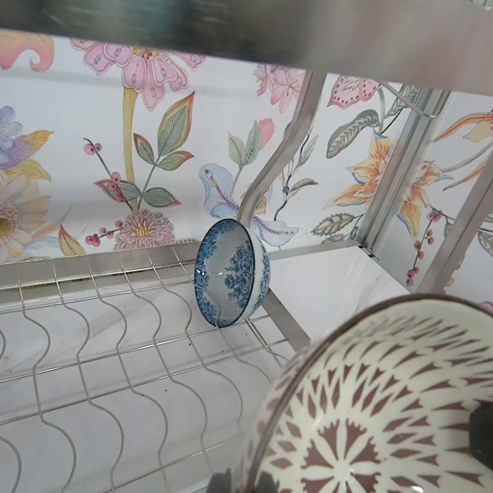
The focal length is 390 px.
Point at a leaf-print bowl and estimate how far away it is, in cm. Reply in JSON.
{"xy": [234, 262], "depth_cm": 50.2}
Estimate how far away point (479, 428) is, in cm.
13.3
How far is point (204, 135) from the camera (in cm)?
53.6
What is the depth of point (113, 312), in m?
0.430
